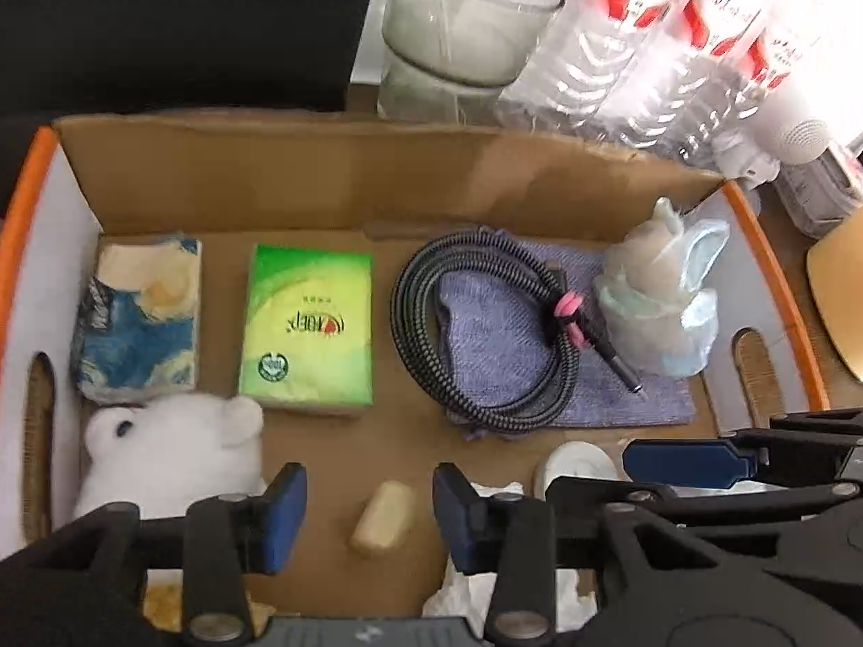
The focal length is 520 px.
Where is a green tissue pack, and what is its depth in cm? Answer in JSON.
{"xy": [307, 331], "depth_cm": 19.0}
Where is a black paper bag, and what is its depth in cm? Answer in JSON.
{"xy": [96, 8], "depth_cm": 12.5}
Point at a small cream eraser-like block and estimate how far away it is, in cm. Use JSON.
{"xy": [384, 518], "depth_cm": 17.3}
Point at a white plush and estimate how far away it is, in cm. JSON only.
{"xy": [172, 449], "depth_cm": 14.0}
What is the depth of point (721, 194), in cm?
22.4
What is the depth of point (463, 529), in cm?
10.3
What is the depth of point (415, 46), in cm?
21.9
